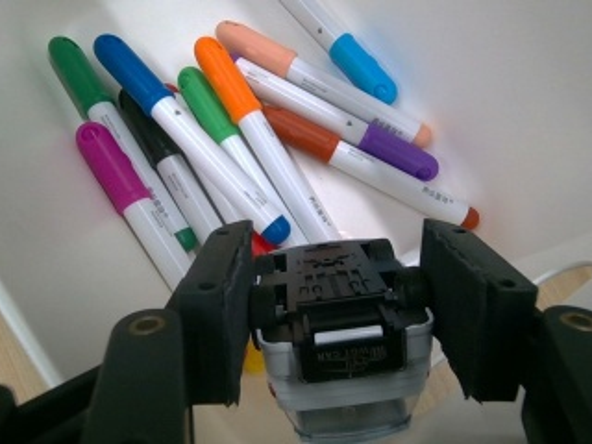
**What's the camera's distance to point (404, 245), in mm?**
Approximately 226 millimetres

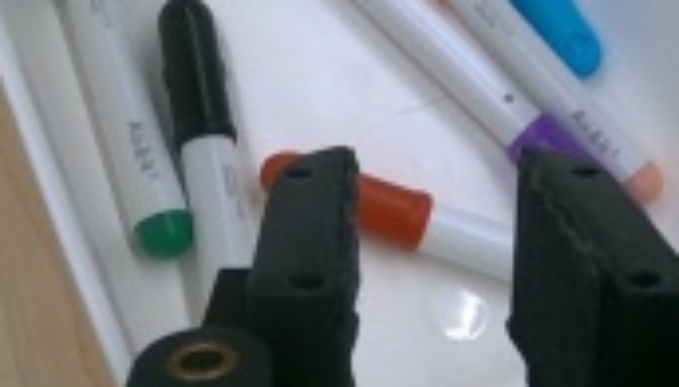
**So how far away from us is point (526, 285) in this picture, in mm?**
Approximately 97 millimetres

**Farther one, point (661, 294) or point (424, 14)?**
Point (424, 14)

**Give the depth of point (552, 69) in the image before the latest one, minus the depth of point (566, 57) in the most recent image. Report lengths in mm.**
-108 millimetres

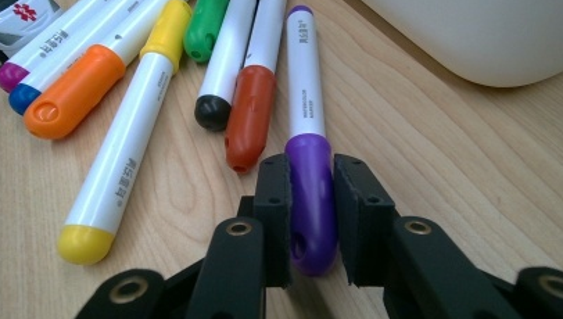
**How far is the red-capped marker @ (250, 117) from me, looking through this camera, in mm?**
Approximately 113 millimetres

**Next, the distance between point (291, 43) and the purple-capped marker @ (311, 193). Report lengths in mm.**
Approximately 85 millimetres

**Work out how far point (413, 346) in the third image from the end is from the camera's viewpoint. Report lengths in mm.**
Approximately 87 millimetres

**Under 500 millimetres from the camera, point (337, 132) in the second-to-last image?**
Yes

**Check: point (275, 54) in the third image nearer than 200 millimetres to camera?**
Yes

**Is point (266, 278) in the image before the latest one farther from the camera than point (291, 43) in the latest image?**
No

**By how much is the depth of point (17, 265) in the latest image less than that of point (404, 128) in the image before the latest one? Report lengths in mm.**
159 millimetres

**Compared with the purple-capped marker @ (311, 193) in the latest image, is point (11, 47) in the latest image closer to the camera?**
No

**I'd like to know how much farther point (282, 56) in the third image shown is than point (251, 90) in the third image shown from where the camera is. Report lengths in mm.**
Approximately 37 millimetres

